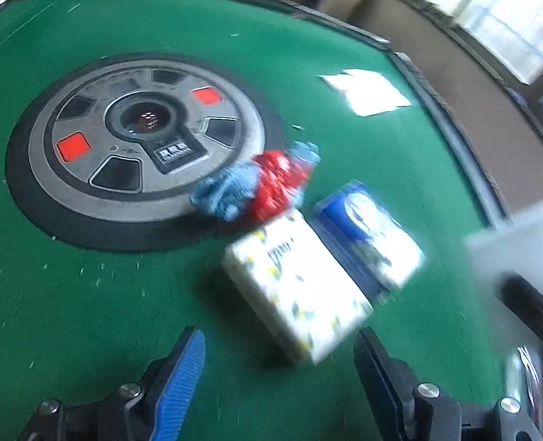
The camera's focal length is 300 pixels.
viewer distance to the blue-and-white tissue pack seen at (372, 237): 18.8 cm
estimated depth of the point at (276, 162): 17.7 cm
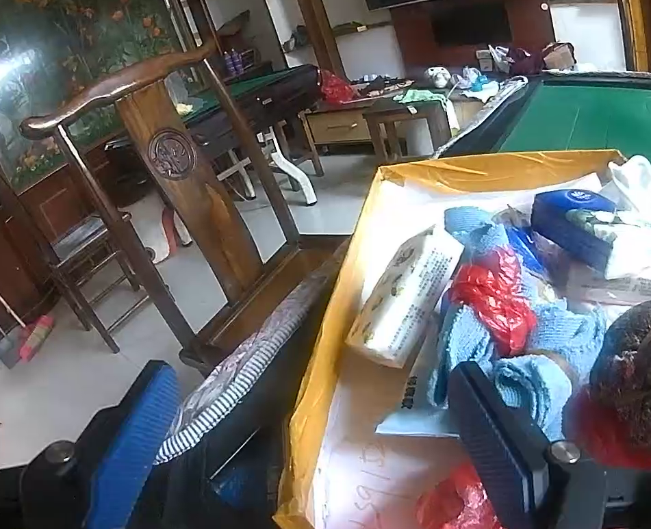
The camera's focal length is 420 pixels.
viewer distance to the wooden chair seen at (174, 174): 74.4 cm
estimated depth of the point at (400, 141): 211.5 cm
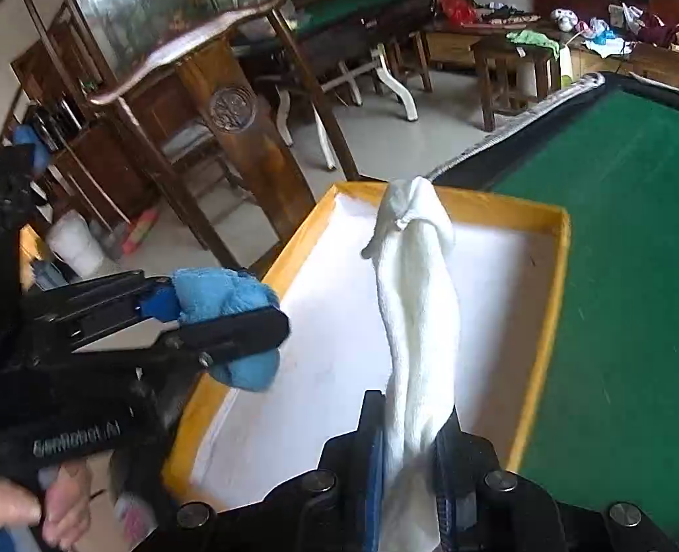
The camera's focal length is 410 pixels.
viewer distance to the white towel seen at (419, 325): 10.0 cm
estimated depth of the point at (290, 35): 76.2 cm
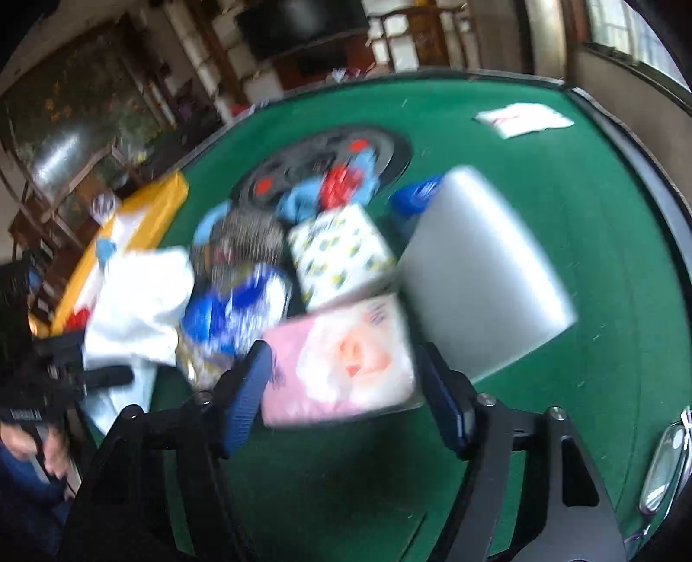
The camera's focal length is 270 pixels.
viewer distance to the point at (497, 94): 32.6 cm
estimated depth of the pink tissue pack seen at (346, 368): 11.3 cm
